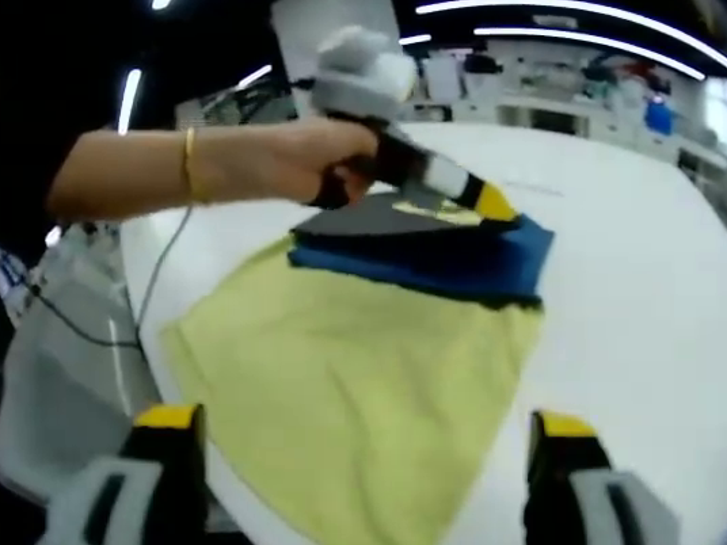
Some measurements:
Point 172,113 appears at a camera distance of three hundred seventy-four centimetres.
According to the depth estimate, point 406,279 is twenty-nine centimetres from the camera.
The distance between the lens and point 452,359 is twenty centimetres.
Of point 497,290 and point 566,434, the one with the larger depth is point 497,290.
